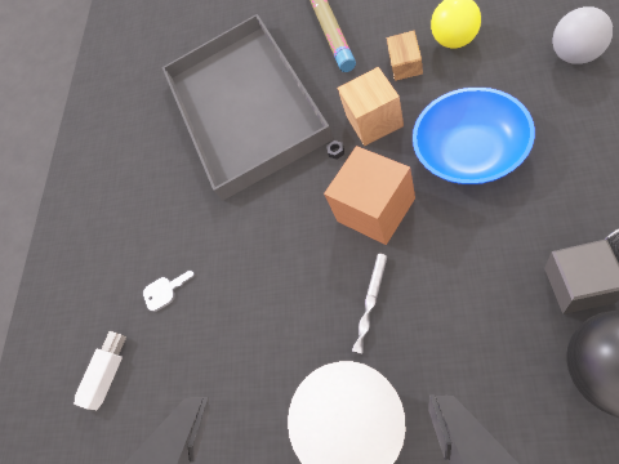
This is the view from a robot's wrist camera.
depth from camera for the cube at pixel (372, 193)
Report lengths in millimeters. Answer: 324 millimeters
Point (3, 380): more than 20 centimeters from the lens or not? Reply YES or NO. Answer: YES
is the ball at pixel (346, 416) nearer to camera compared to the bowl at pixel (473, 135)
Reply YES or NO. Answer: YES
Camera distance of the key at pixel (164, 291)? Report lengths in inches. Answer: 15.1 inches
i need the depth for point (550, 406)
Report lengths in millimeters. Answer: 281 millimeters
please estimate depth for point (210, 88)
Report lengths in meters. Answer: 0.470 meters
